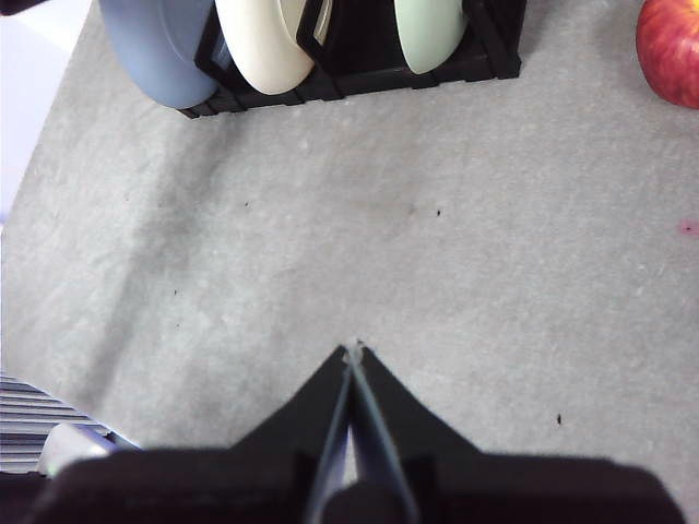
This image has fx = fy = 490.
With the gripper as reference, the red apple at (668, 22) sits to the right.
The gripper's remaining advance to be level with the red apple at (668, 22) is 18.7 cm.
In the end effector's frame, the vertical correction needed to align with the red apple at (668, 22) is 9.6 cm up.
